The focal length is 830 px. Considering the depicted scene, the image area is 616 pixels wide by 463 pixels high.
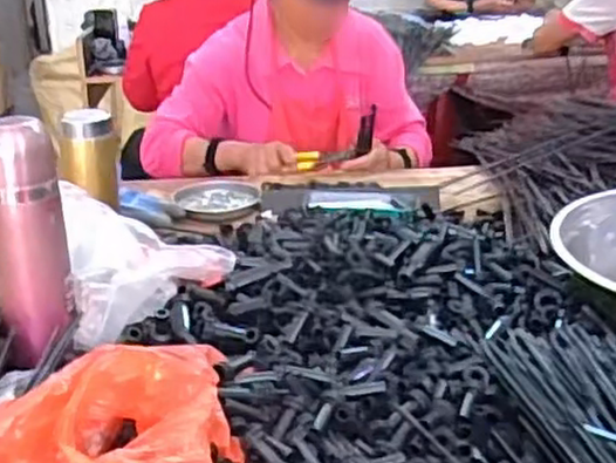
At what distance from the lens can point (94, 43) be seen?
8.119ft

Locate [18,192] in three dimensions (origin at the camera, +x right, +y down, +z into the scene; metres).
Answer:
(-0.242, -0.033, 0.680)

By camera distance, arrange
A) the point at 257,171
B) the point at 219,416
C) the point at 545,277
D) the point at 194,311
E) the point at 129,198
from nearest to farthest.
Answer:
the point at 219,416 < the point at 194,311 < the point at 545,277 < the point at 129,198 < the point at 257,171

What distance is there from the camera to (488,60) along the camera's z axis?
2619 millimetres

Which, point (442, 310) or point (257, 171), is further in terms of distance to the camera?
point (257, 171)

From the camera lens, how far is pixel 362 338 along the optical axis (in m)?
0.66

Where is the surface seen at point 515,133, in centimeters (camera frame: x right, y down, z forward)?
(33.5, -15.9, 140.4)

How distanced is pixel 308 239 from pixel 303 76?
77.4 cm

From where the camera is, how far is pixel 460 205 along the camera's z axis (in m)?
1.19

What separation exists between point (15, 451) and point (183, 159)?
1079 mm

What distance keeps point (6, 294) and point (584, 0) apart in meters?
1.84

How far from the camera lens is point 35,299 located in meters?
0.70

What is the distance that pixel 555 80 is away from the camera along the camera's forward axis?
266.7 cm

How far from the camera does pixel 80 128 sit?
3.121 ft

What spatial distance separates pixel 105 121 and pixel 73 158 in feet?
0.19

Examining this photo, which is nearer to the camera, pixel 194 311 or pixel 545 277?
pixel 194 311

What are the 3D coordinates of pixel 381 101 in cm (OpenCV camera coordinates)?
(13.9, -25.1, 165.2)

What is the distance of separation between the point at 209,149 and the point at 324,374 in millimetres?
955

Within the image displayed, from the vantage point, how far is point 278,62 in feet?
5.10

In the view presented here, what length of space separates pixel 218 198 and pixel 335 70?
0.43m

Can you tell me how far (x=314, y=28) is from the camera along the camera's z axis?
4.881 feet

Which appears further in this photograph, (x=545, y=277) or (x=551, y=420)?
(x=545, y=277)

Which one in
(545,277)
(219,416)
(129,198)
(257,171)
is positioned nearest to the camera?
(219,416)
